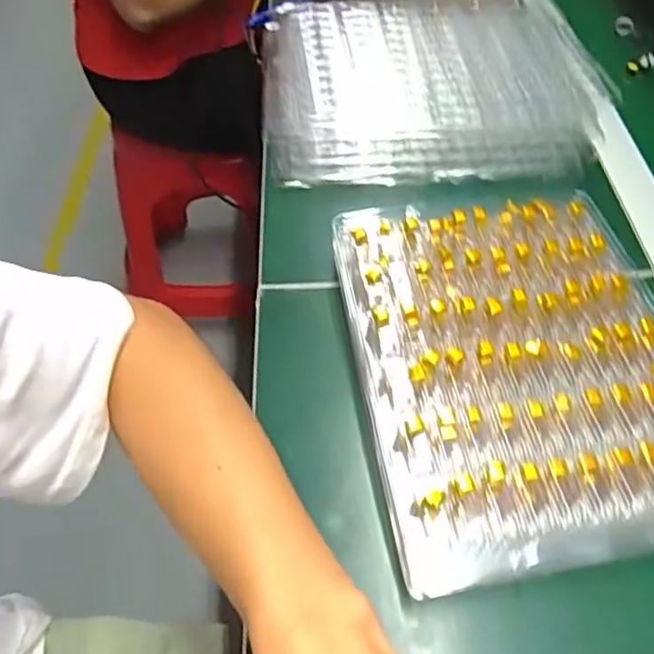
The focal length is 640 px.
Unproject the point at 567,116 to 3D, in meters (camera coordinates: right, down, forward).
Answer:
(0.205, -0.178, 0.538)

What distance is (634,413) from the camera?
0.356 meters

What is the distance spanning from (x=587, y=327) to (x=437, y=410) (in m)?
0.117

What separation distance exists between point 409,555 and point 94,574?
1.175 feet

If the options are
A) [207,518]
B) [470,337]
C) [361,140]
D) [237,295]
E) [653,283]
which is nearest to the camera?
[207,518]

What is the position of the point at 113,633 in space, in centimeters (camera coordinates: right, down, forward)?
(-15.1, 22.0, 46.4)

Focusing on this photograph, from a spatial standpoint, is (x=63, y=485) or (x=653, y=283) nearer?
(x=63, y=485)

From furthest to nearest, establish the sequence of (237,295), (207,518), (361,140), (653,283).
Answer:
1. (237,295)
2. (361,140)
3. (653,283)
4. (207,518)

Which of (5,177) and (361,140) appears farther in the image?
(5,177)

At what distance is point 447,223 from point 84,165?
95.4cm

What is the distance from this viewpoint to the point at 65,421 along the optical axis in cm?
33.1

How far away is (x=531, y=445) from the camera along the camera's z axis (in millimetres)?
346

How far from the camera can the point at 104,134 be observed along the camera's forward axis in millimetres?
1142

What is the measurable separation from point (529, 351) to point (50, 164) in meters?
1.112

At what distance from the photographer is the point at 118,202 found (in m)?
1.241

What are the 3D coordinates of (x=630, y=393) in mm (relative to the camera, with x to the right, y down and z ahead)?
(178, 40, 364)

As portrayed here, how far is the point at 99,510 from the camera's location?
578 millimetres

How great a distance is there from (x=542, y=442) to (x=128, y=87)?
96.7 cm

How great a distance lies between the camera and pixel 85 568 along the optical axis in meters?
0.569

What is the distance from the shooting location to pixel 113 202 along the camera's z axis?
49.04 inches

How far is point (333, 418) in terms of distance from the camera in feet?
1.326

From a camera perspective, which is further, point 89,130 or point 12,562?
point 89,130

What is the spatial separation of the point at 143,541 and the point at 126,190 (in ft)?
2.625
